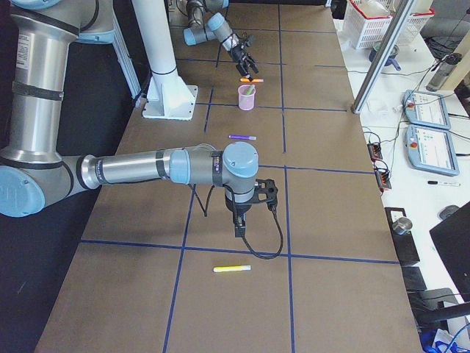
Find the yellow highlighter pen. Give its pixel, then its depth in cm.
(224, 268), 97.1 cm
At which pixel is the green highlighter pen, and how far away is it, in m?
(251, 88), 1.421 m
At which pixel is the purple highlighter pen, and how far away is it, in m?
(250, 137), 1.339 m
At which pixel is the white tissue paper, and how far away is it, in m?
(373, 104), 1.623 m
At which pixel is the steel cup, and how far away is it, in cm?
(401, 225), 108.2 cm
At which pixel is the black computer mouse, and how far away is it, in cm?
(446, 211), 119.7 cm
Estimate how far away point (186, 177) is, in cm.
59.0
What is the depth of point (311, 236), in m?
1.051
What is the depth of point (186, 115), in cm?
141.2
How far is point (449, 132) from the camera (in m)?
1.470
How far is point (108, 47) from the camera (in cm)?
128.0
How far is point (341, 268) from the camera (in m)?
0.982
